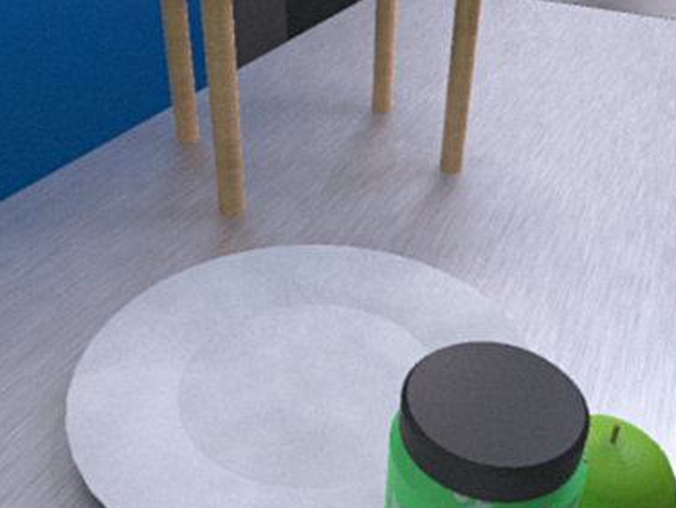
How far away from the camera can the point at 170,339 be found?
0.470 m

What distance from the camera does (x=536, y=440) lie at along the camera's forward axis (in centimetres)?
21.6

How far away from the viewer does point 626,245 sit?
0.584 meters

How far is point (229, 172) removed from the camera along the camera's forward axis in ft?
1.944

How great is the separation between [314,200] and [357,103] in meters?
0.221

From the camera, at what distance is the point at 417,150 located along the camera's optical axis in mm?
723

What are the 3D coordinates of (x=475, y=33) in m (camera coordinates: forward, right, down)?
(0.615, 0.113, -0.182)

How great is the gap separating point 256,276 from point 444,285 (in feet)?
0.424

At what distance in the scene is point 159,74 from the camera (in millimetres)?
1335

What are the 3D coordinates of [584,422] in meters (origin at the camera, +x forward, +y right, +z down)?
(0.222, 0.074, 0.051)

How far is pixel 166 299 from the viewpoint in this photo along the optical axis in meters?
0.497

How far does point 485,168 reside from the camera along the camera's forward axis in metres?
0.694

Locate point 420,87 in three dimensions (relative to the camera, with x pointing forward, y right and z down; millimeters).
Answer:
(864, 96, -193)

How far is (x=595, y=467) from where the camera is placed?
0.317 meters
